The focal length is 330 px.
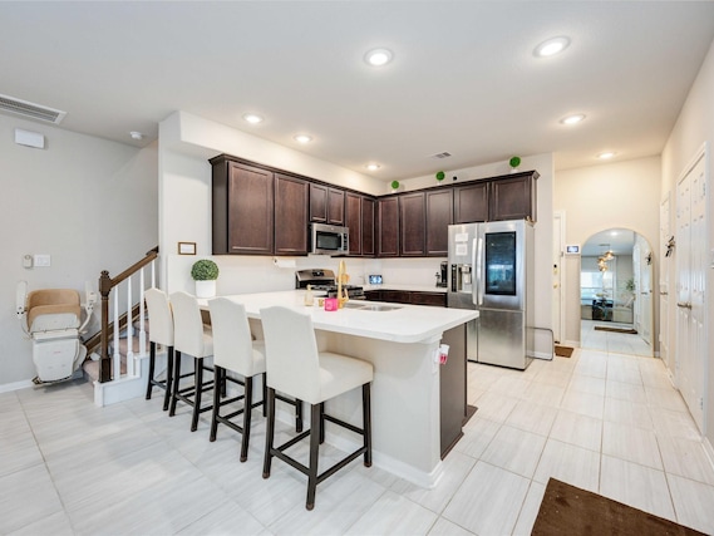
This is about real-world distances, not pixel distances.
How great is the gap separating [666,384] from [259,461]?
13.4ft

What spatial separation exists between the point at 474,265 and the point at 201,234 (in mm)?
3260

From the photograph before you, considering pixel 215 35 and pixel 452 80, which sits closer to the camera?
pixel 215 35

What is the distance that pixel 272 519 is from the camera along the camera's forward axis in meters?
1.63

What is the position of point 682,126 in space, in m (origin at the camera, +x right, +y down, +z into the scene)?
(2.97, -1.30, 3.20)

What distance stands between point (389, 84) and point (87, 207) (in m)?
3.61

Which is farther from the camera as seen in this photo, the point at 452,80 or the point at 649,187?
the point at 649,187

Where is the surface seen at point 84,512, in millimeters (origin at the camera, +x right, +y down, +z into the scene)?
(-1405, 1259, 1640)

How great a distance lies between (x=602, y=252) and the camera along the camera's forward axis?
19.5 feet

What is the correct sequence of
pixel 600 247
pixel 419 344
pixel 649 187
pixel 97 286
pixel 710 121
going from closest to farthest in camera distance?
pixel 419 344
pixel 710 121
pixel 97 286
pixel 649 187
pixel 600 247

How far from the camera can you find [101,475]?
1.93m

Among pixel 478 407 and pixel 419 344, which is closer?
pixel 419 344

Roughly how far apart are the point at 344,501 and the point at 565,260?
5035 millimetres

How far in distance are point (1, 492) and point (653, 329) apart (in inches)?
270

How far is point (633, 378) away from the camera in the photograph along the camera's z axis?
12.5ft

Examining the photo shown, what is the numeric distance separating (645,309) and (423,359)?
18.2 feet

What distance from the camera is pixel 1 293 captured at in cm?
313

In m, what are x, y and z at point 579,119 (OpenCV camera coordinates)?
(2.19, -1.47, 3.41)

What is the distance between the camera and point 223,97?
283 cm

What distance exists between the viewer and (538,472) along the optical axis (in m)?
2.06

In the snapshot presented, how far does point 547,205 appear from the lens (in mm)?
4441

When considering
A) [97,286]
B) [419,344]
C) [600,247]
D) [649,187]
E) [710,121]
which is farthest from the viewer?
[600,247]

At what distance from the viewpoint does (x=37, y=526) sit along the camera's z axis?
1.54m
